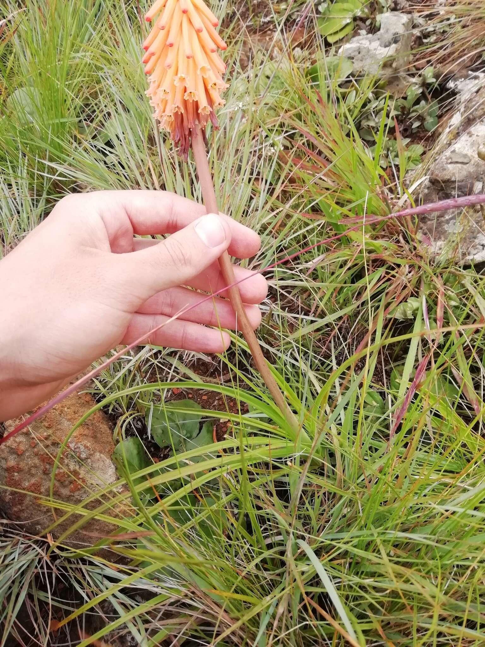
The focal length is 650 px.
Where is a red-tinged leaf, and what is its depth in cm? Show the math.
Position in the image: (410, 393)
Endpoints: (391, 437), (428, 353)
Size in the image = sqrt((428 - 391)^2 + (437 - 353)^2) = 92 px
Actual size ≈ 7.0 cm
Depth = focal length * actual size / size in the image = 650 * 7.0 / 92 = 49.5 cm
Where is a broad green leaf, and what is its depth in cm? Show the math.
Position in the image: (174, 423)
Endpoints: (151, 433), (200, 411)
Size in the image = sqrt((200 - 151)^2 + (433 - 411)^2) = 54 px
Actual size ≈ 5.0 cm
Depth = focal length * actual size / size in the image = 650 * 5.0 / 54 = 60.2 cm
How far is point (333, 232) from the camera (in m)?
0.67
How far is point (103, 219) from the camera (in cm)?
52.2
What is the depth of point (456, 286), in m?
0.62
